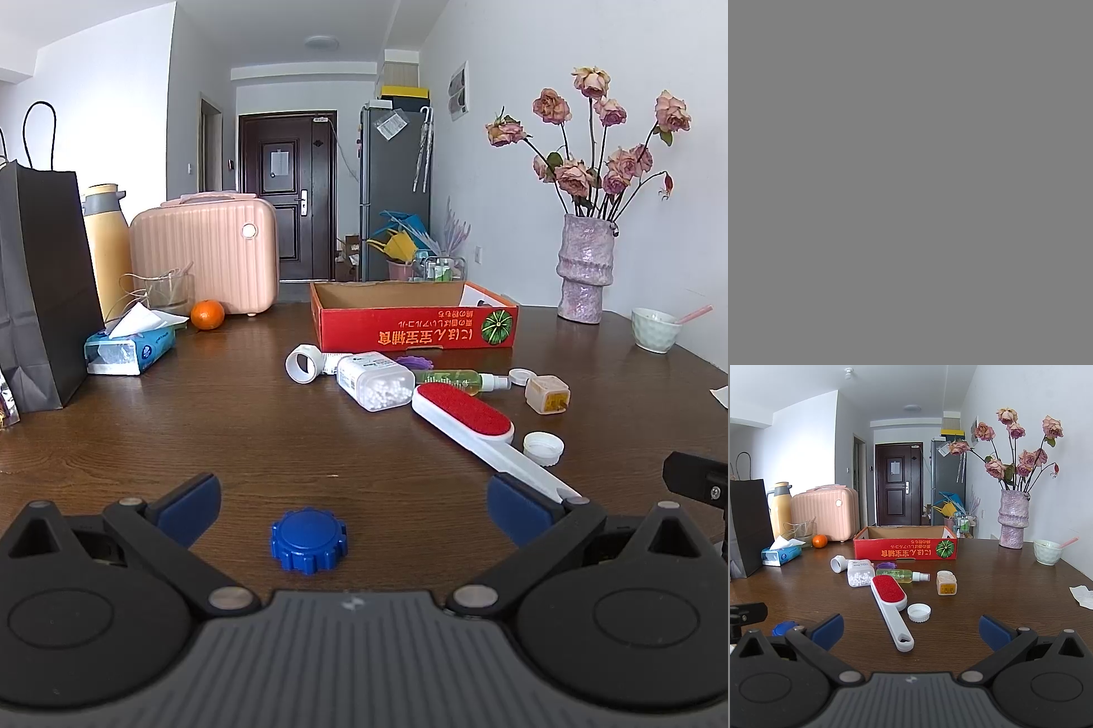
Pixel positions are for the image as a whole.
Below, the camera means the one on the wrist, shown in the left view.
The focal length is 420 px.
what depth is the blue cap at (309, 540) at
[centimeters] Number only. 26.2
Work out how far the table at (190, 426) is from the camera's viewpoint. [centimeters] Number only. 42.8
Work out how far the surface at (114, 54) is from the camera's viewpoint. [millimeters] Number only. 2083
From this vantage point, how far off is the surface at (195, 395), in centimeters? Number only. 50.0
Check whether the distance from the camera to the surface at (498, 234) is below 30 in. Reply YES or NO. NO
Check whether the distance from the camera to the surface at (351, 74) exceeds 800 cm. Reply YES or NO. NO
